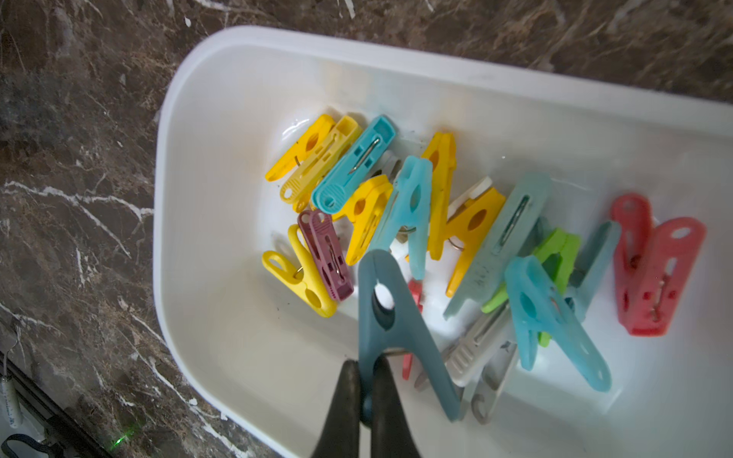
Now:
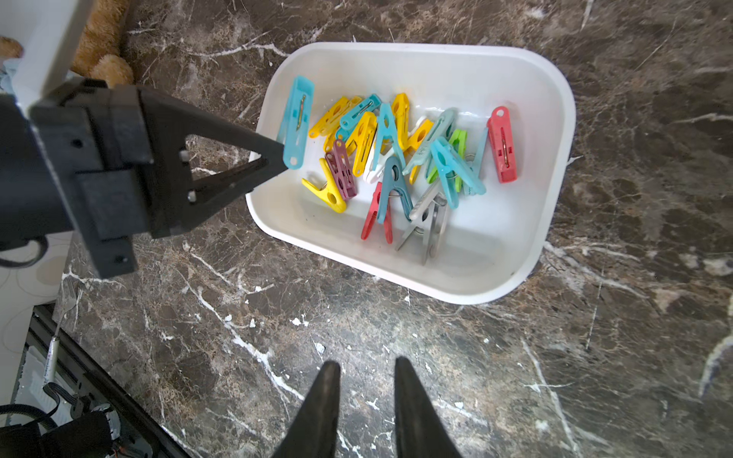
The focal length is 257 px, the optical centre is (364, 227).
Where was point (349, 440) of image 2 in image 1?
out of view
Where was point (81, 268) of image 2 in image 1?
[9, 302]
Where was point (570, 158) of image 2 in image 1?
out of view
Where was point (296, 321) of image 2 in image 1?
hidden
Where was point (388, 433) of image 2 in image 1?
out of view
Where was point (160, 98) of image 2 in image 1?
moved
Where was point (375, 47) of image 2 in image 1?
[395, 65]
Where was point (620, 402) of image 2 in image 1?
out of view
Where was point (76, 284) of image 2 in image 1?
[11, 319]
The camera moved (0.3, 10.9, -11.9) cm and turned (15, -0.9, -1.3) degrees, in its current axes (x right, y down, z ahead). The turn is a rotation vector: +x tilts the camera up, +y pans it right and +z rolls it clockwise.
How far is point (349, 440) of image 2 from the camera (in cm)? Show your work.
Same point in image 1: out of view, so can't triangulate
Depth: about 25.6 cm
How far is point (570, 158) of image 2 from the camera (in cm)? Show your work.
Same point in image 1: out of view, so can't triangulate
Depth: about 20.8 cm
